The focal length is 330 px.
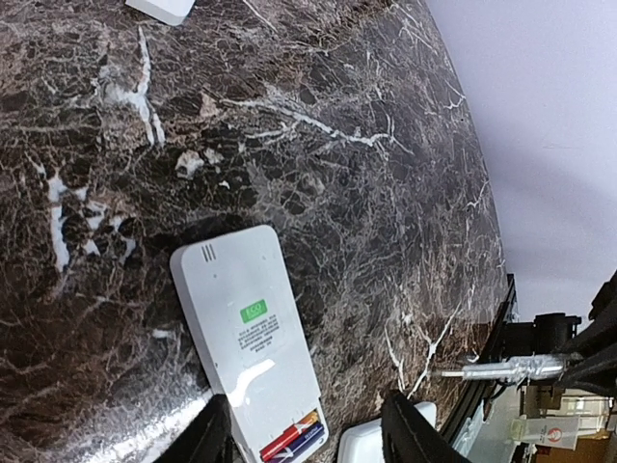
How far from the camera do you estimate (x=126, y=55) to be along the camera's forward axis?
0.135 metres

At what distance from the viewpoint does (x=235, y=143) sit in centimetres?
17.7

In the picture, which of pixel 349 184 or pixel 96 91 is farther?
pixel 349 184

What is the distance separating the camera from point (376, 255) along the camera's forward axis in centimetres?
25.6

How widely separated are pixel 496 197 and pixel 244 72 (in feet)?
2.123

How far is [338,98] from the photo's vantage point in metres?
0.252

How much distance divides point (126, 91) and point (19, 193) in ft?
0.229

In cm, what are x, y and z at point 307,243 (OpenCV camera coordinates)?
(0.4, 0.7, 20.4)

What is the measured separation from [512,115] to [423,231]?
1.559 feet

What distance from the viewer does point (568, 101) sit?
0.479 m

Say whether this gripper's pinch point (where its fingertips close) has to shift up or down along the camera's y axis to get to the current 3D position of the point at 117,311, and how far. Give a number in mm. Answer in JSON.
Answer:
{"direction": "up", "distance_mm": 21}

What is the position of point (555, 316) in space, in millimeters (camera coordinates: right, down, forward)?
(417, 137, 416)

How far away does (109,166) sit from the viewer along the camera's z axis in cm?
12.7

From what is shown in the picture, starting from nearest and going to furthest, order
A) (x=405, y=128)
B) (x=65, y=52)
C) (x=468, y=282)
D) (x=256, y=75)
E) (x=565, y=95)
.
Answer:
(x=65, y=52) → (x=256, y=75) → (x=405, y=128) → (x=468, y=282) → (x=565, y=95)

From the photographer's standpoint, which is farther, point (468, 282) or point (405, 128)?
point (468, 282)

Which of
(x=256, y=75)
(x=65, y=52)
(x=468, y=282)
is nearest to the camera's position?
(x=65, y=52)

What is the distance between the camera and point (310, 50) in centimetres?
23.7

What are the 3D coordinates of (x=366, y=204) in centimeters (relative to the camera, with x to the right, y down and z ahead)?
(5.2, -2.2, 25.6)

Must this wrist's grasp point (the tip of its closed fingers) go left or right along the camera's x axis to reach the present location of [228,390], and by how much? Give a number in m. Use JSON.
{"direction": "left", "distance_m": 0.034}

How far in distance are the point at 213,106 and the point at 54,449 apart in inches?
7.29

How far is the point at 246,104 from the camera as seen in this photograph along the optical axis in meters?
0.185

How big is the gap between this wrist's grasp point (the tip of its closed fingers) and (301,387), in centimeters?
7.7

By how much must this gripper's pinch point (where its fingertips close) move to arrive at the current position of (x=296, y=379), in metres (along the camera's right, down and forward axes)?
(-0.004, 0.023, 0.070)

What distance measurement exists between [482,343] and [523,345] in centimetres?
10.1

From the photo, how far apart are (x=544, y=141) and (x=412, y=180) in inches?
18.36

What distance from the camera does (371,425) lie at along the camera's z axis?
0.682 ft

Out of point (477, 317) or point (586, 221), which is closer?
point (477, 317)
